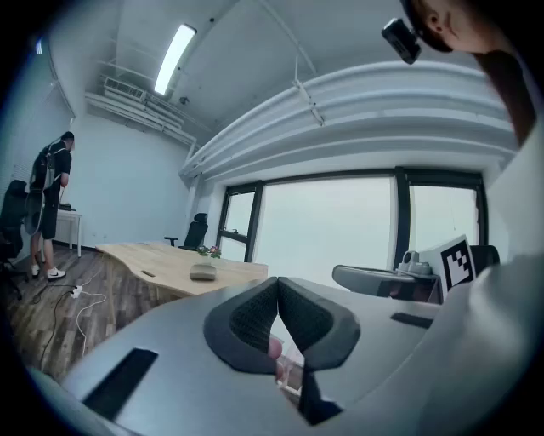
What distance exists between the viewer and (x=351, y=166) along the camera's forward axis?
111.2 centimetres

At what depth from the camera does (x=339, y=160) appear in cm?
104.7

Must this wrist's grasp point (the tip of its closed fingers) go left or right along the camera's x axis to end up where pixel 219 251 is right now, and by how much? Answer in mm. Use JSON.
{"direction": "left", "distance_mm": 465}

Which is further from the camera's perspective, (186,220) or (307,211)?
(186,220)

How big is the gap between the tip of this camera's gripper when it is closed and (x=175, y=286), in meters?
0.73

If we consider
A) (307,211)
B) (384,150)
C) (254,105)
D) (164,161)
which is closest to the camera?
(384,150)

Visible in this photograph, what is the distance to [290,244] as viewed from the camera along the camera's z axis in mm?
1518

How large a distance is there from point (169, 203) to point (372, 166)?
3.59m

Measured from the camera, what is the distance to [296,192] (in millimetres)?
1587

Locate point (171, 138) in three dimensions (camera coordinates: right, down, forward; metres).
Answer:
(-2.371, -1.805, 2.219)

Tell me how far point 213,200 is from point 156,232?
1590mm

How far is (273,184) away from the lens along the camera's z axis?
180.4 centimetres

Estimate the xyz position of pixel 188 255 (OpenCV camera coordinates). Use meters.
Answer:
(-0.814, 0.366, 1.060)

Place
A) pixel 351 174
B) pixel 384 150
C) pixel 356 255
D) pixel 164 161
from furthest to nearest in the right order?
pixel 164 161 > pixel 351 174 > pixel 356 255 > pixel 384 150

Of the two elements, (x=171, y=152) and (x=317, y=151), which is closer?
(x=317, y=151)

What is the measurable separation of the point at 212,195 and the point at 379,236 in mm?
2530

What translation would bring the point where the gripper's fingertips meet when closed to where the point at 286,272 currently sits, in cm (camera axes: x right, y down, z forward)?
(13.8, 63.3, 137.2)

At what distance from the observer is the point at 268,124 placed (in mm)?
1048

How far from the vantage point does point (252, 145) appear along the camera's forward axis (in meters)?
1.32

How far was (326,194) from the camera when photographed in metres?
1.35

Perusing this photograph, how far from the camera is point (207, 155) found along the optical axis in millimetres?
1981

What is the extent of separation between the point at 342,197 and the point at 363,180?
10.78 inches

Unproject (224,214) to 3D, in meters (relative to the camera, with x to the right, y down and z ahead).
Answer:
(-0.940, -0.046, 2.360)

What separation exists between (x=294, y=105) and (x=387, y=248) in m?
1.40

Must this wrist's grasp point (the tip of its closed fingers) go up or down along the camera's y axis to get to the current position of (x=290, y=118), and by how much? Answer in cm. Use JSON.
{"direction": "up", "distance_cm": 86.9}

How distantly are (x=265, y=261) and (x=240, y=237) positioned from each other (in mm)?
558

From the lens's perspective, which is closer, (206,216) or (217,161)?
(217,161)
